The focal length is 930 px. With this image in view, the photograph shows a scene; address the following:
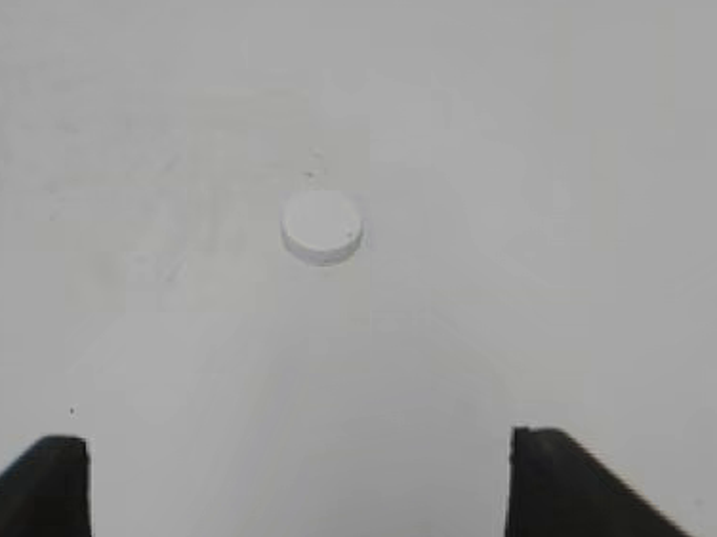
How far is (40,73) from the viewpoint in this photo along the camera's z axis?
0.52 metres

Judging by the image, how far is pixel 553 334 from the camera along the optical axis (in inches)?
17.27

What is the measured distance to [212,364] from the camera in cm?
41.1

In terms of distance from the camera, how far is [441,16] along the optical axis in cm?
58.0

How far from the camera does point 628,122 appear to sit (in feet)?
1.75

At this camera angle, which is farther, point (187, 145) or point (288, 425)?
point (187, 145)

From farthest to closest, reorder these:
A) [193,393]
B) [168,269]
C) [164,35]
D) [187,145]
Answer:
[164,35]
[187,145]
[168,269]
[193,393]

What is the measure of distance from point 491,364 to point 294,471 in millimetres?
104

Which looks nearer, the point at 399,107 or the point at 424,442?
the point at 424,442

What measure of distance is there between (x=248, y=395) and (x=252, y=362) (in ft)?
0.06

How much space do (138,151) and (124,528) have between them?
20.9cm

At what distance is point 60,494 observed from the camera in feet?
0.33

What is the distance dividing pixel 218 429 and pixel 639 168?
270mm

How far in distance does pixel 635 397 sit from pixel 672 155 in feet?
0.53

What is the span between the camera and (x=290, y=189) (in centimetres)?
48.1

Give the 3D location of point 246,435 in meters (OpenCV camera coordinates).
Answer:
(-0.047, 0.071, 0.392)

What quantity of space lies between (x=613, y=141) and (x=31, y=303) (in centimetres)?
31.7

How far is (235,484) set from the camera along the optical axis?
1.238 feet

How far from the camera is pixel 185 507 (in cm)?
36.9

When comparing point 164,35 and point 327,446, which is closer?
point 327,446

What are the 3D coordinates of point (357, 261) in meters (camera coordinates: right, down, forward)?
(-0.001, -0.003, 0.456)

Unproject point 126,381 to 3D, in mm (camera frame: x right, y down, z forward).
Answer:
(-101, 49, 402)

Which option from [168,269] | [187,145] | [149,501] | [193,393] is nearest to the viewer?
[149,501]
